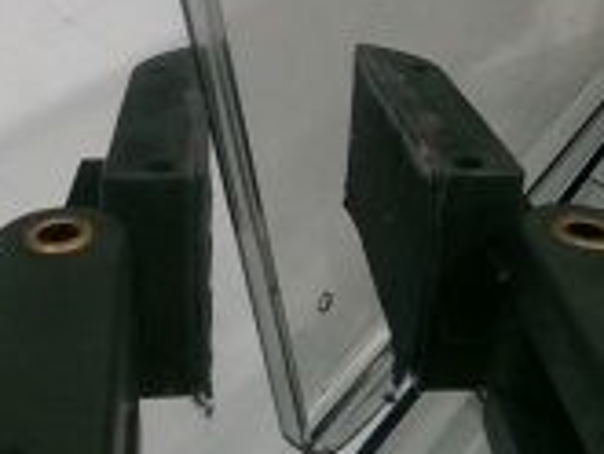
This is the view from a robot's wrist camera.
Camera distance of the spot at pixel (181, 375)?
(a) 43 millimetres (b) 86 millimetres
b
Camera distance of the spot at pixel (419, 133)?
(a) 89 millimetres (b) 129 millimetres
a
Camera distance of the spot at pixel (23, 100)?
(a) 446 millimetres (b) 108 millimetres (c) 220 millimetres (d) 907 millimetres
c
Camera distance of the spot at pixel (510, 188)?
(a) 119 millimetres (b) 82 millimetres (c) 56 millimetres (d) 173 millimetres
b
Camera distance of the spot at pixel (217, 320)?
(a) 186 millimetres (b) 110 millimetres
a
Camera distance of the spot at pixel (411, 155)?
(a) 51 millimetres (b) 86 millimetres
b
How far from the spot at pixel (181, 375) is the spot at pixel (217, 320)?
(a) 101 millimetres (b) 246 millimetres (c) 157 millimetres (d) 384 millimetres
a
